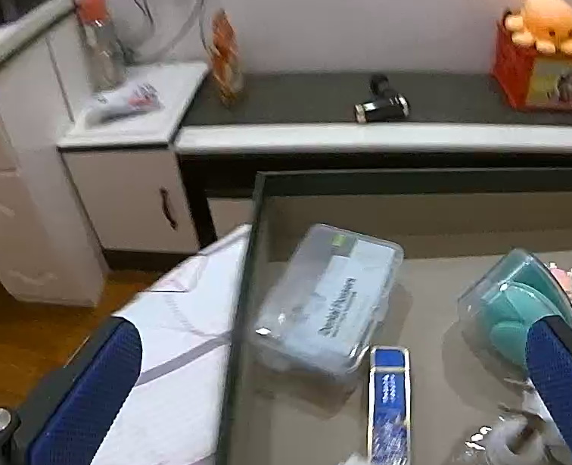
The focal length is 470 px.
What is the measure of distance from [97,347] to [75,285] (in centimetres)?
116.9

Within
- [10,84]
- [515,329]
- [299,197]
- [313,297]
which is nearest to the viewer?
[515,329]

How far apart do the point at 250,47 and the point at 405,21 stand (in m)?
0.424

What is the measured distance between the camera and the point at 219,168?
1042 millimetres

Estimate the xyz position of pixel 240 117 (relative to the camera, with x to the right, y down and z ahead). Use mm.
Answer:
(-108, -269, 1070)

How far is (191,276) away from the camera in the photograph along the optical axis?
31.1 centimetres

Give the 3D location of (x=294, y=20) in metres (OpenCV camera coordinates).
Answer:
(0.016, -0.551, 1.134)

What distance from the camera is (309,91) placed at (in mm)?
1138

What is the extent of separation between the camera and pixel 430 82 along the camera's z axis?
1.134 metres

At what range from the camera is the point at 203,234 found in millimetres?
1190

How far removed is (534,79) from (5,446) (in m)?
1.167

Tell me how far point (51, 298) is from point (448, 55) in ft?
4.254

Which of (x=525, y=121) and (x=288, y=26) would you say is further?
(x=288, y=26)

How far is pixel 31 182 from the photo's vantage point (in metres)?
0.920

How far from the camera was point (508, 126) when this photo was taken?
0.963 meters

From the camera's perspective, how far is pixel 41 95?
926 mm

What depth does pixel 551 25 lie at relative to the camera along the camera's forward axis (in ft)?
2.849

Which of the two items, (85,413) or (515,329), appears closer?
(85,413)

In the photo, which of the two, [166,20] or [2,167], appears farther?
[166,20]

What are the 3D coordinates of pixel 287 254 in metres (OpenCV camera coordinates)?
(0.001, 0.014, 0.309)

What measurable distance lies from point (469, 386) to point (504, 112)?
0.958 metres

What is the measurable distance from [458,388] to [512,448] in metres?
0.076

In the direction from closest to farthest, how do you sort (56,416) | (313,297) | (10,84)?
(56,416) < (313,297) < (10,84)
